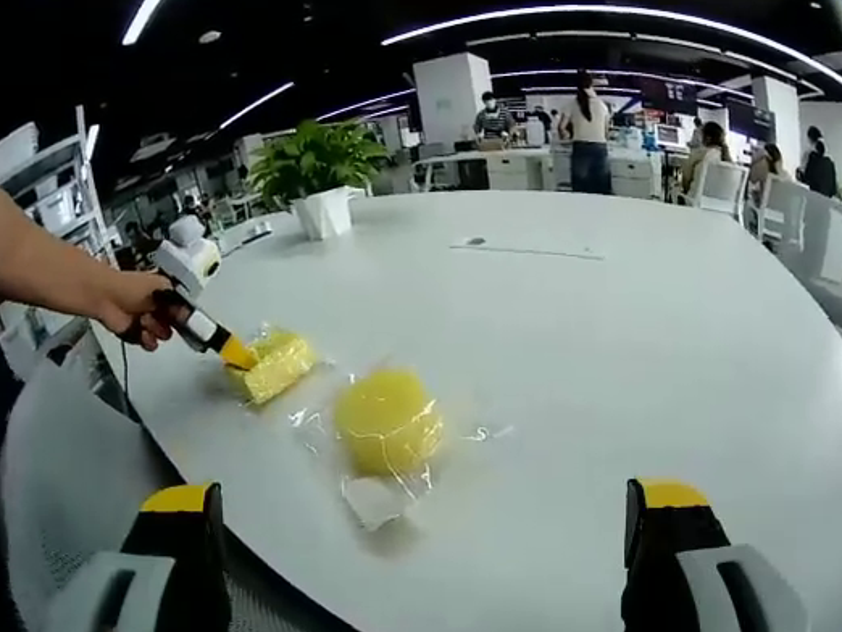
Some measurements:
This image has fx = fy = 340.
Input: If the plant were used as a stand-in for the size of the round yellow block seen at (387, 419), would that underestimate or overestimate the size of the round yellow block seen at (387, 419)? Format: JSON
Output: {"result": "overestimate"}
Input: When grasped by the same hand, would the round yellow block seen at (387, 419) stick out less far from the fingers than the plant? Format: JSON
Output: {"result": "yes"}
